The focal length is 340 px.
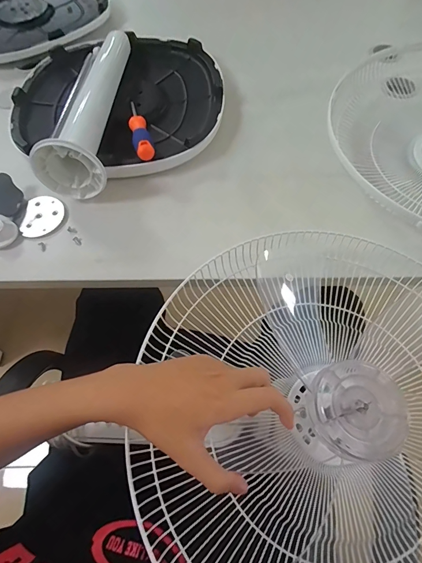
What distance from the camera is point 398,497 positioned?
35.7 centimetres

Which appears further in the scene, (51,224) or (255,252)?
(51,224)

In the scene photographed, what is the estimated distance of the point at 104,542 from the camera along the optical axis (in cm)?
30.9

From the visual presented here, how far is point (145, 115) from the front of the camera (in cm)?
65.9

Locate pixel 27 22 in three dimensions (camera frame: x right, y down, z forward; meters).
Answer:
(-0.466, -0.659, 0.864)

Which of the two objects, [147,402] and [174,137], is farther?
[174,137]

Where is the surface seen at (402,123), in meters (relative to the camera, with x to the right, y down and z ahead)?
(0.352, -0.290, 0.620)

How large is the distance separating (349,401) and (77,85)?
0.731 m

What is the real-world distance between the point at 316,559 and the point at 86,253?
1.551 ft

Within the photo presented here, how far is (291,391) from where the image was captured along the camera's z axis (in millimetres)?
399

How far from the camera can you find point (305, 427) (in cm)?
38.0

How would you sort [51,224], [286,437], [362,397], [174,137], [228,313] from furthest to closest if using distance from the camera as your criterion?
[174,137]
[51,224]
[228,313]
[286,437]
[362,397]

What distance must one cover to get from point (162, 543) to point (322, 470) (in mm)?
176

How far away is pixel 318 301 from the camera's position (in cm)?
45.9

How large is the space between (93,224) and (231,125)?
1.033 ft

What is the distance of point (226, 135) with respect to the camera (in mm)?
622

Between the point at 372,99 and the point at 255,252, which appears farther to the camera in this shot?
the point at 372,99

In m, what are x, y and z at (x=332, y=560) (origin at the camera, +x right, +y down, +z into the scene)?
(0.118, 0.270, 0.330)

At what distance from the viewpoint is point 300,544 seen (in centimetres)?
33.5

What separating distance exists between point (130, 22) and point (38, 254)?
751mm

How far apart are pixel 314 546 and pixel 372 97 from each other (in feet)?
2.420

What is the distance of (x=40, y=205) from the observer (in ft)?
1.898

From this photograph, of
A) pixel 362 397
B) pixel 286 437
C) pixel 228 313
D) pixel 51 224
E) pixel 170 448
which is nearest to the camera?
pixel 170 448
